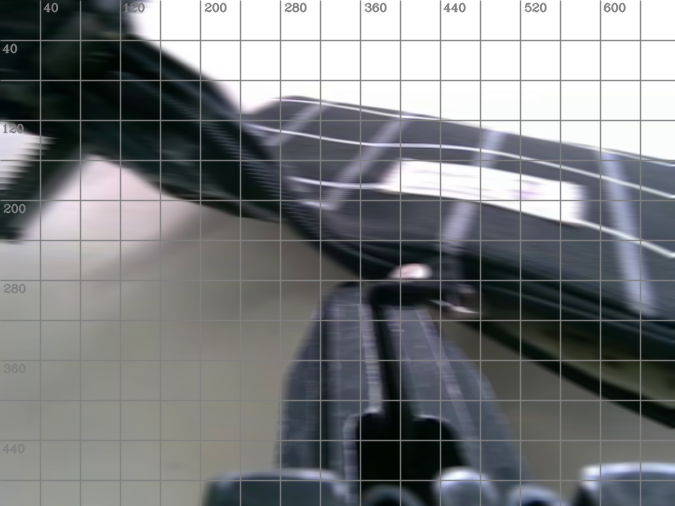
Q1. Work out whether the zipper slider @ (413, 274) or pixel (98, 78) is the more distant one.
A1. Pixel (98, 78) sits farther back.

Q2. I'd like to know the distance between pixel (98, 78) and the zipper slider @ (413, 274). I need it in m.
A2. Estimated: 0.103m.

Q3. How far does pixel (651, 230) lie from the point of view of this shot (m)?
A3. Estimated at 0.106m.

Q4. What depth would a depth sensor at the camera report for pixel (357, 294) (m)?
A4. Its depth is about 0.084m.

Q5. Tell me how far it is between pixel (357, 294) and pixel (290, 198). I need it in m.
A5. It's about 0.036m.

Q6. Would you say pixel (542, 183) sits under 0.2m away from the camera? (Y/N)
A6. Y

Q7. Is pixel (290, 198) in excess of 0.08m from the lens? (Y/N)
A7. Y

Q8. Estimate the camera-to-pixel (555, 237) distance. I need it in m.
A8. Looks like 0.102m.

